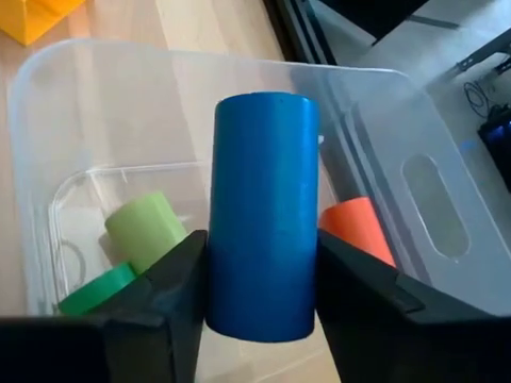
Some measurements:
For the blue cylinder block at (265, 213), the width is 1 inch.
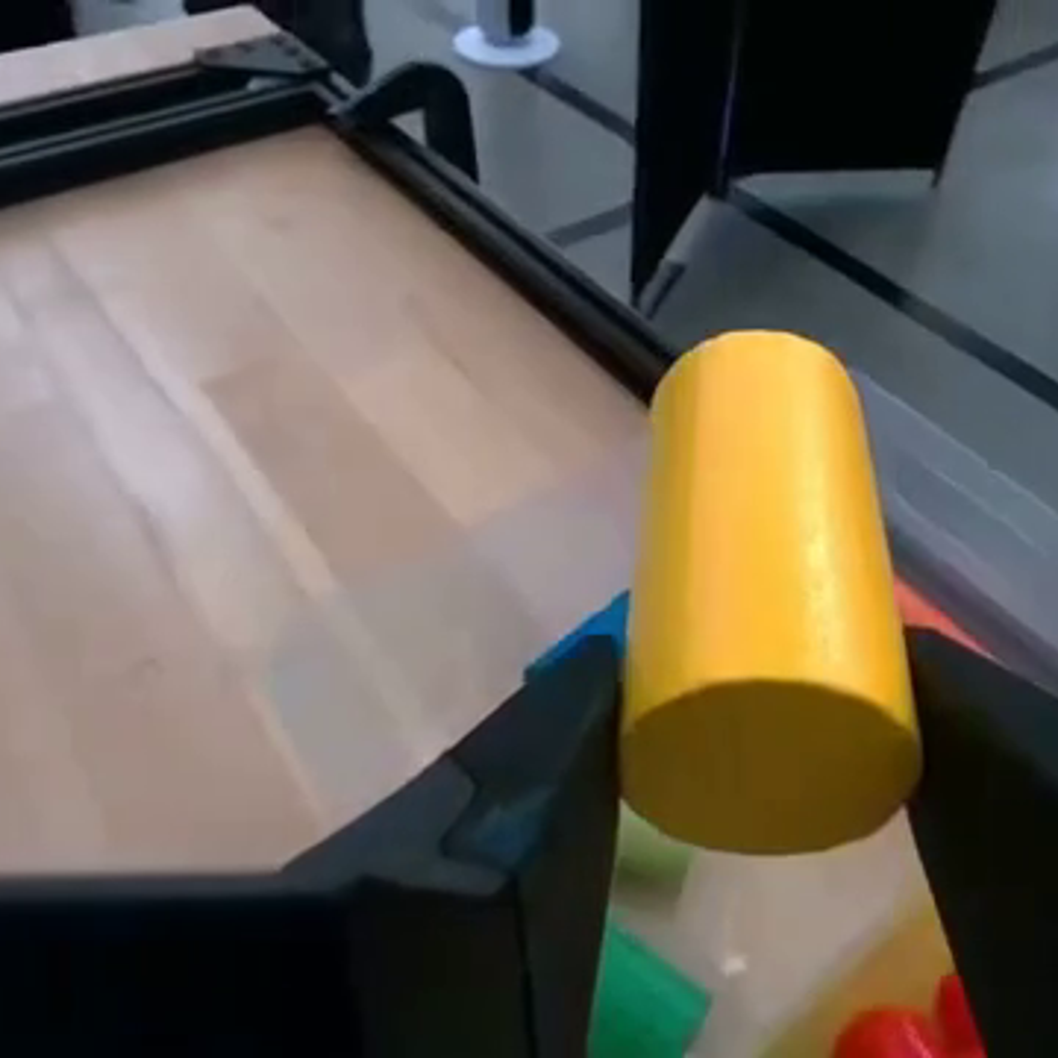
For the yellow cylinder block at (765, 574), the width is 1 inch.
